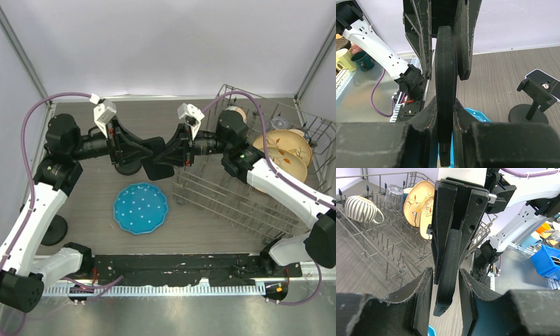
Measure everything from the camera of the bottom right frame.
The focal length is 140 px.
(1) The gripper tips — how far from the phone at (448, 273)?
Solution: The gap is 1.4 inches.
